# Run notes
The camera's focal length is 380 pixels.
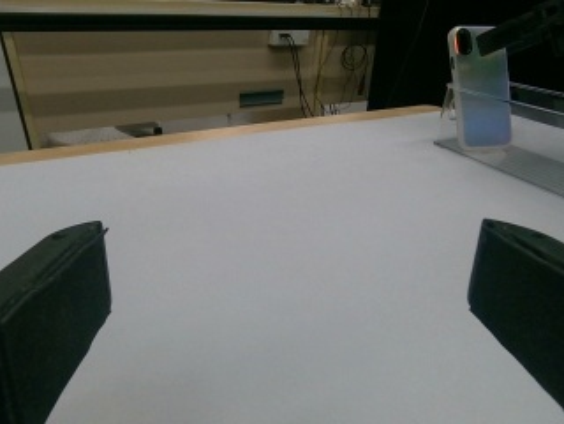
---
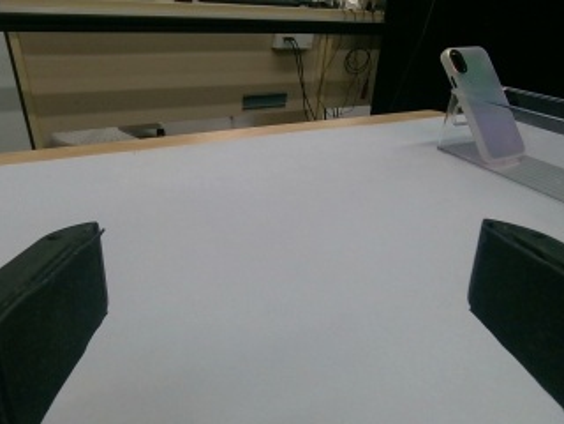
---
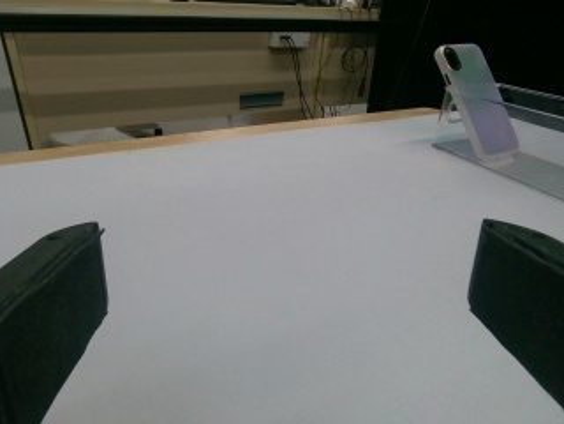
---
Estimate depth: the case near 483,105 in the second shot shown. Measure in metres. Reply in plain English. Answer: From where the picture was taken, the case near 483,105 in the second shot shown is about 0.443 m away.
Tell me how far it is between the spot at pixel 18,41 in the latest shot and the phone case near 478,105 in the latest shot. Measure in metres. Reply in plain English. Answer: Taking depth into account, the spot at pixel 18,41 in the latest shot and the phone case near 478,105 in the latest shot are 1.273 m apart.
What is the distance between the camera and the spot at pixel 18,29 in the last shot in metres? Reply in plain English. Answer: Measured from the camera, the spot at pixel 18,29 in the last shot is 0.840 m away.
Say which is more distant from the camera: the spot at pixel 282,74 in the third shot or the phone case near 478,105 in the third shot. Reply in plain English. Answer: Seen from the camera, of the spot at pixel 282,74 in the third shot and the phone case near 478,105 in the third shot the further one is the spot at pixel 282,74 in the third shot.
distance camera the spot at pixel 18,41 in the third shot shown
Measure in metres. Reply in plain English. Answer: The spot at pixel 18,41 in the third shot shown sits 1.090 m from the camera.
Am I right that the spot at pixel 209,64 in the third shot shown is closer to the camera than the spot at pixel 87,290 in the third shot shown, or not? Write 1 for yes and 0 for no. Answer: 0
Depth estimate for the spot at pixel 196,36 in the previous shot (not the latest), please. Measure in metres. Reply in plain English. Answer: Relative to the camera, the spot at pixel 196,36 in the previous shot (not the latest) sits at a depth of 1.352 m.
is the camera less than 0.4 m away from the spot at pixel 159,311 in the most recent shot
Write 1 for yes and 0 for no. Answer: 1
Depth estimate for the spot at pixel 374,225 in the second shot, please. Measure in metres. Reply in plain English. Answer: The depth of the spot at pixel 374,225 in the second shot is 0.319 m.
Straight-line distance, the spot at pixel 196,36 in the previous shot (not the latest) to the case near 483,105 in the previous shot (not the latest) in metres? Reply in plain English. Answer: The spot at pixel 196,36 in the previous shot (not the latest) and the case near 483,105 in the previous shot (not the latest) sit about 1.171 m from each other.
